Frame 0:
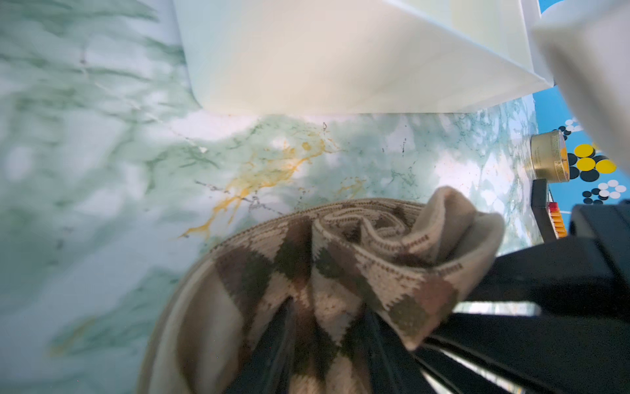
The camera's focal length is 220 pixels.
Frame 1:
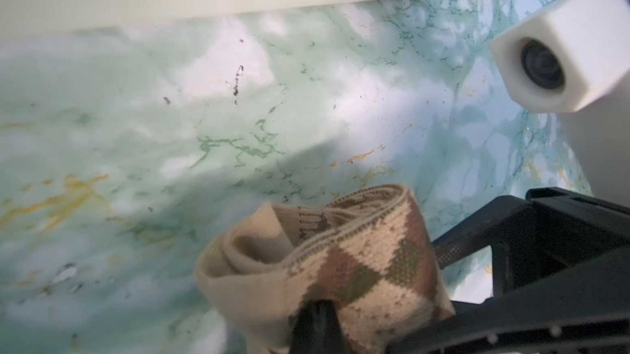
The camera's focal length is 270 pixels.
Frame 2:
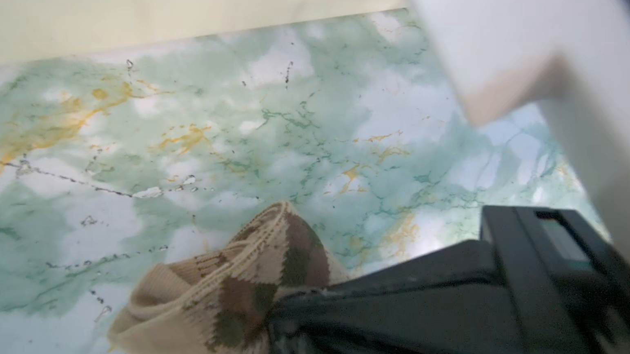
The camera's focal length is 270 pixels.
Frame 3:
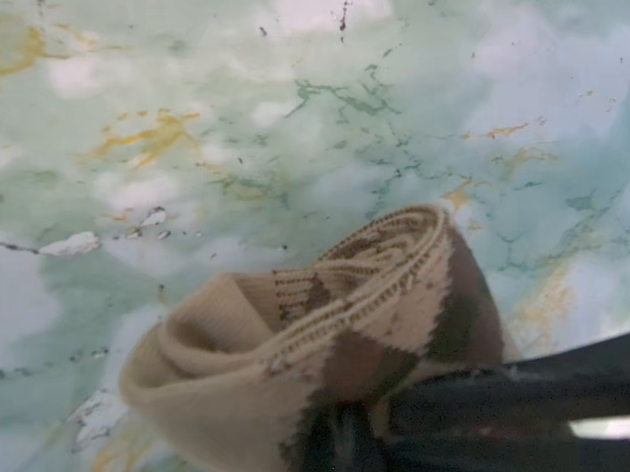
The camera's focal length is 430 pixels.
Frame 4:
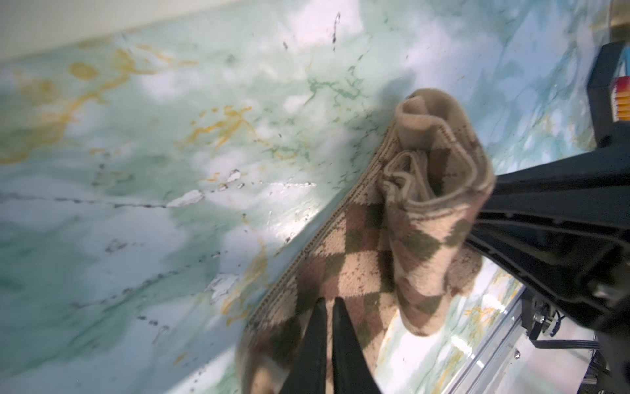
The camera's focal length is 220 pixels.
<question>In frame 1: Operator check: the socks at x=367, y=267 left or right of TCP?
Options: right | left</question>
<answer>right</answer>
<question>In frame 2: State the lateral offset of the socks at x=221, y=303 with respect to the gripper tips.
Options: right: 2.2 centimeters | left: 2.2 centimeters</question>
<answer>left: 2.2 centimeters</answer>
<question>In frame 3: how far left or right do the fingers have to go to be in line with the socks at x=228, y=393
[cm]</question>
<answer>left: 1.7 centimeters</answer>
